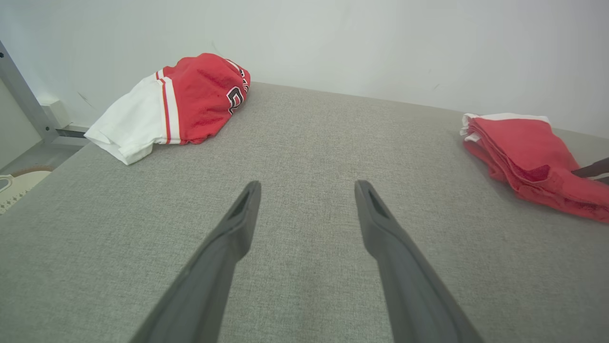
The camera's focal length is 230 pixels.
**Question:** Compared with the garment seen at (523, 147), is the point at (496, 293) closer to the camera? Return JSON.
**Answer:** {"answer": true}

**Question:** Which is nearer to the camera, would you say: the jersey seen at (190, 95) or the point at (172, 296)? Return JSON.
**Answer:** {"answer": "point at (172, 296)"}

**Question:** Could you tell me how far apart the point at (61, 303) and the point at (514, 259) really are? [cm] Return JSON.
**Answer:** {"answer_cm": 38.5}

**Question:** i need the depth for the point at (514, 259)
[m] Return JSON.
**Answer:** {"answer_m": 0.209}

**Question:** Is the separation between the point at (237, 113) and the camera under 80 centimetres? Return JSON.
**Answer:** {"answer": true}

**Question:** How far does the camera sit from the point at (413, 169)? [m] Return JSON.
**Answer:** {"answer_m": 0.278}

